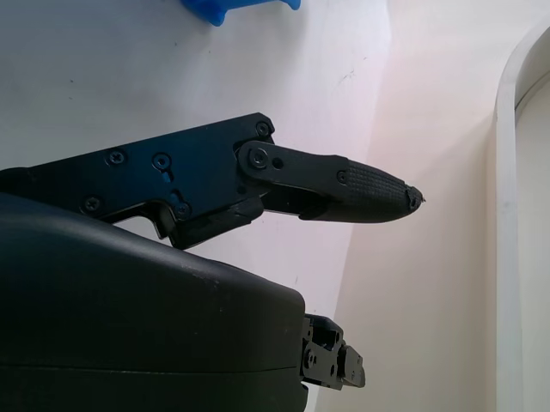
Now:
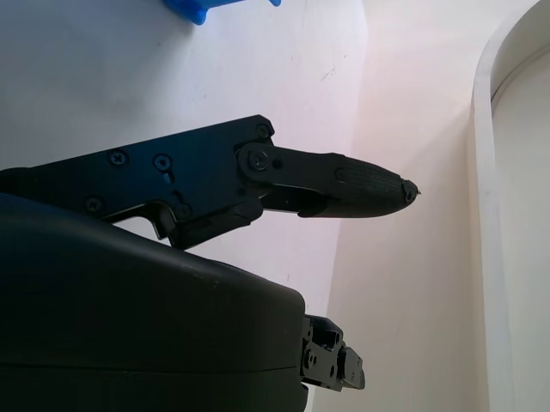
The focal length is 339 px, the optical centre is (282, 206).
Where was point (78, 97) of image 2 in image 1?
[95, 94]
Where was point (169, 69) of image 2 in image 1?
[185, 68]
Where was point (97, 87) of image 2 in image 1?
[114, 85]
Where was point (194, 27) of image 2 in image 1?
[212, 27]
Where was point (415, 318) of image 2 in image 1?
[423, 328]
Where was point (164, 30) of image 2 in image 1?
[182, 30]
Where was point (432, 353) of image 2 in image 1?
[438, 364]
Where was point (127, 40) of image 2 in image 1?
[145, 39]
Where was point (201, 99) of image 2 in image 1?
[216, 99]
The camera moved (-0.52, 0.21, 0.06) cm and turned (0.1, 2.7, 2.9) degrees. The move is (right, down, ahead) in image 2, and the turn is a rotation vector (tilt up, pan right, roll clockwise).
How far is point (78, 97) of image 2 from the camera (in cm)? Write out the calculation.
Same point in image 1: (95, 94)
Lens distortion: small
Without the rotation = (95, 94) rotated by (-0.1, -2.7, -2.9) degrees = (68, 102)
Disparity in x = 68 - 78 = -10 px
Pixels from centre = 68 - 282 = -214 px
Depth = (focal length * move right - pixels from centre * move ahead) / disparity = (339 * (-0.52) - (-214) * 0.06) / (-10) = (-176.28 - (-12.84)) / (-10) = -163.44 / (-10) = 16.3 cm
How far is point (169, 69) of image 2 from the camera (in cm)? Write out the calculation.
Same point in image 1: (185, 68)
Lens distortion: small
Without the rotation = (185, 68) rotated by (-0.1, -2.7, -2.9) degrees = (161, 72)
Disparity in x = 161 - 169 = -8 px, too small to triangulate
Estimated depth ≈ 21.6 cm
